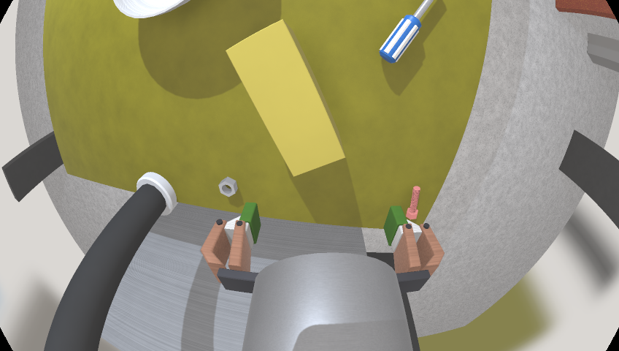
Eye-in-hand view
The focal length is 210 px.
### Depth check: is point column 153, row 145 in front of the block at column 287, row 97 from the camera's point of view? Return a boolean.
False

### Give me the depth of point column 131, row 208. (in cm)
25

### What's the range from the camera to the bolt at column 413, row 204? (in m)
0.32

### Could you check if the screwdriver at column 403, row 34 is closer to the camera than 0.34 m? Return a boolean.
True

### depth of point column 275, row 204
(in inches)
13

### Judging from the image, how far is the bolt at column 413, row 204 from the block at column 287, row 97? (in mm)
260

